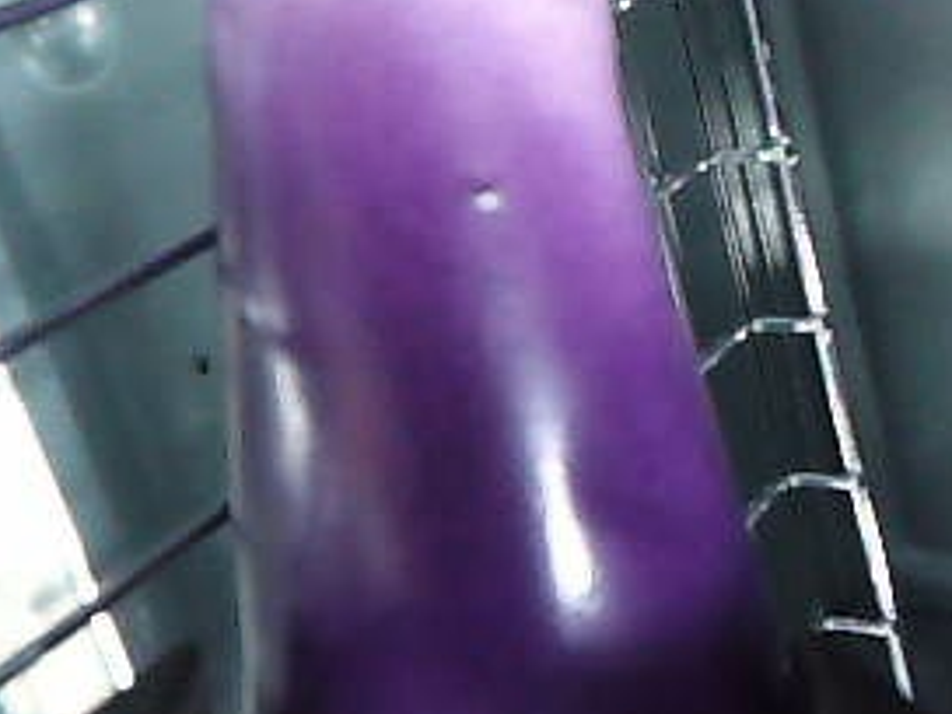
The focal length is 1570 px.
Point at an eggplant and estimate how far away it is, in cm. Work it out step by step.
Pixel: (470, 463)
Edges: (235, 409), (681, 317)
Apparent span = √((681 − 235)² + (409 − 317)²) = 455 px
True span ≈ 3.3 cm
Depth = focal length × true span ÷ apparent span = 1570 × 3.3 ÷ 455 = 11.4 cm
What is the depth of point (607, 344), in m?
0.109
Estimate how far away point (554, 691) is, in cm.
10.7
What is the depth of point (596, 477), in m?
0.108
